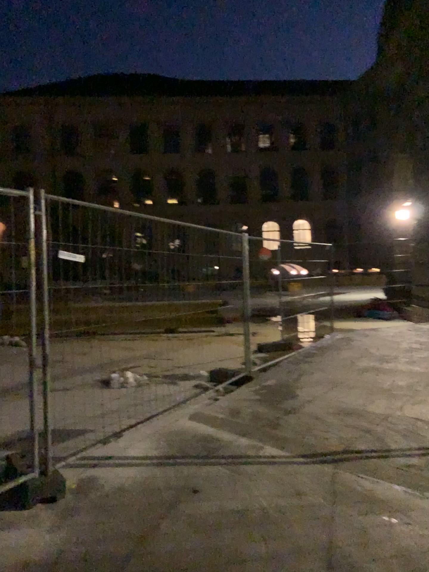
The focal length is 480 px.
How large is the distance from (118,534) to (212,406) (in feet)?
7.47

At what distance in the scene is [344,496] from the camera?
3.02 metres

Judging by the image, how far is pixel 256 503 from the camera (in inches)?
116

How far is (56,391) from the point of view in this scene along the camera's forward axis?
316 cm

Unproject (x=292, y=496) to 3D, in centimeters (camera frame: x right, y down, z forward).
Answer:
(50, 138, 303)

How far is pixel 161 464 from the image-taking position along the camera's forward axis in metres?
3.54

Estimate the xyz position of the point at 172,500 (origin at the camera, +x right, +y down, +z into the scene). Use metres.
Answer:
(-0.26, 1.39, 3.00)

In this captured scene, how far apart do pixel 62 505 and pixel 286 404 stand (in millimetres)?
2574

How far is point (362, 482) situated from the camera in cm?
320

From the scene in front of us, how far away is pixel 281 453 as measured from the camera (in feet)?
12.3

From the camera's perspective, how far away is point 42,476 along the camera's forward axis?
2994mm

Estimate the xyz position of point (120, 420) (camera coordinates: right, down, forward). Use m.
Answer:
(-0.74, 1.12, 3.81)

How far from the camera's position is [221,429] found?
4.30 meters

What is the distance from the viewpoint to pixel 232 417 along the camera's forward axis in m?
4.57
